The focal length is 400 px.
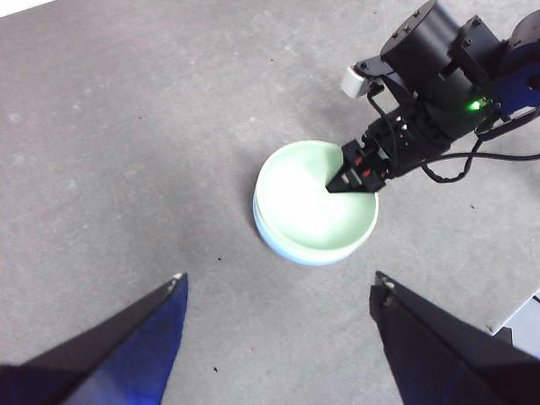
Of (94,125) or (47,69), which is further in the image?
(47,69)

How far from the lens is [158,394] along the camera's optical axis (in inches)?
4.22

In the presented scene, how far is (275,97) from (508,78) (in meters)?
0.359

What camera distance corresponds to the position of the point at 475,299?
19.15 inches

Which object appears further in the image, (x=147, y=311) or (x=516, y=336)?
(x=516, y=336)

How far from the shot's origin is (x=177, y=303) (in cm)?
11.7

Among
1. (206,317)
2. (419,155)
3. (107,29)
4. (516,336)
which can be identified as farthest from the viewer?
(516,336)

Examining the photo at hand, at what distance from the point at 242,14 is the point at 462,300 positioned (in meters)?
0.572

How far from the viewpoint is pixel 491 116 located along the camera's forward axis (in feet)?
1.143

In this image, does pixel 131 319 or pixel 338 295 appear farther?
pixel 338 295

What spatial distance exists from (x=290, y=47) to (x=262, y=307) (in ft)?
1.436

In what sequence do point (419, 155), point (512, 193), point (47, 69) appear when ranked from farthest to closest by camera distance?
point (47, 69) → point (512, 193) → point (419, 155)

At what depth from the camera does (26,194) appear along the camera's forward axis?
0.509 meters

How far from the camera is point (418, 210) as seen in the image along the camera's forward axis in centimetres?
54.0

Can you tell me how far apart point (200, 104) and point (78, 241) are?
0.843ft

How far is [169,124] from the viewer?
577 mm

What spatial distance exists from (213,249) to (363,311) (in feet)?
0.639

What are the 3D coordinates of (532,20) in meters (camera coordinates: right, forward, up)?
(0.207, 0.311, 0.144)

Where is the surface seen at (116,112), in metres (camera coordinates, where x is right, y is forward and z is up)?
(-0.219, 0.580, 0.129)

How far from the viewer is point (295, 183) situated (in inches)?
19.14

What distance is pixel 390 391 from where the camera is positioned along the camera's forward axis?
42.9cm

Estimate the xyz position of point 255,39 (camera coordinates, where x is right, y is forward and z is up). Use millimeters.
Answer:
(-23, 674, 273)

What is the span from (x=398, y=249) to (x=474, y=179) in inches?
6.80
